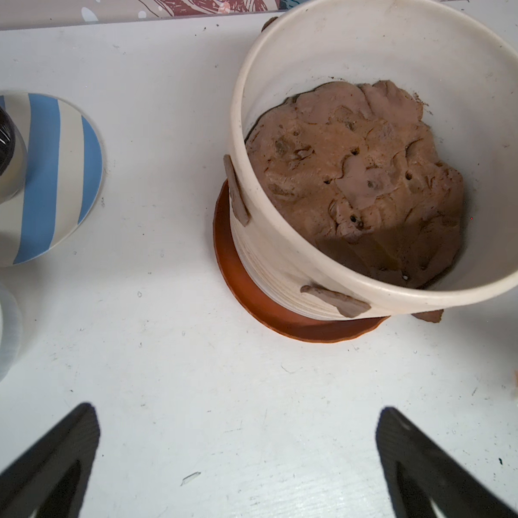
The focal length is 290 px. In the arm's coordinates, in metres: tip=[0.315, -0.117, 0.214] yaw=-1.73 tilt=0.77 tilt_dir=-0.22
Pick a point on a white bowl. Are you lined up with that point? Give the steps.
White bowl: pixel (410, 42)
Where the gripper would land if it went straight down: (227, 371)
Offset right in the picture ≈ 0.132 m
Offset up in the picture ≈ 0.226 m
Picture right, in the arm's axes = (cos(yaw), sin(yaw)) = (cos(-1.73), sin(-1.73)) = (-0.159, -0.987)
Picture up, in the arm's axes = (-sin(yaw), cos(yaw)) = (0.987, -0.159)
Move = offset right × picture right + offset up × picture up = 0.132 × (-0.159, -0.987) + 0.226 × (0.987, -0.159) = (0.202, -0.166) m
New position = tip + move = (0.315, -0.117) + (0.202, -0.166) = (0.517, -0.283) m
Distance to move = √(0.202² + (-0.166)²) = 0.261 m
Lined up (within 0.02 m)? 0.261 ≥ 0.02, so no
